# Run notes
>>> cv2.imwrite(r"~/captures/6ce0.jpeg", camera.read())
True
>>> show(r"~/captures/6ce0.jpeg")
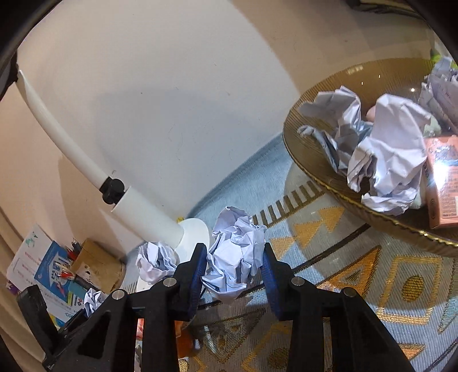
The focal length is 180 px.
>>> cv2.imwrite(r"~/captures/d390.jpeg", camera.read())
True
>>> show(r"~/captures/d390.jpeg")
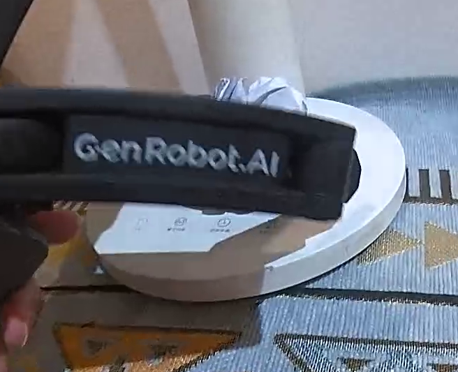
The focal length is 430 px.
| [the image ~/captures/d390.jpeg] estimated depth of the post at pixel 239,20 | 7.2 inches |
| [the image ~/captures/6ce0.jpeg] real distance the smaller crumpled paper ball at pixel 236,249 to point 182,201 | 7.7 inches |
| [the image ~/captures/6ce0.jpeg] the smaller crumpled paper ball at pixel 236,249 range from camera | 4.4 inches |
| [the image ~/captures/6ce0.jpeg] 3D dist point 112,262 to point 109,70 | 15.0 inches |
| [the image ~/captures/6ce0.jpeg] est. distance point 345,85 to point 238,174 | 8.2 inches |
